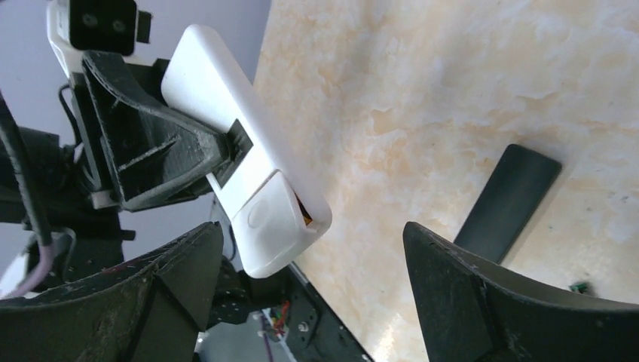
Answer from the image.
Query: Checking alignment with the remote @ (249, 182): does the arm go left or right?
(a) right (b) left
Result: b
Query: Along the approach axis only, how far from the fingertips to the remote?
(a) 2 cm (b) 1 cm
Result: a
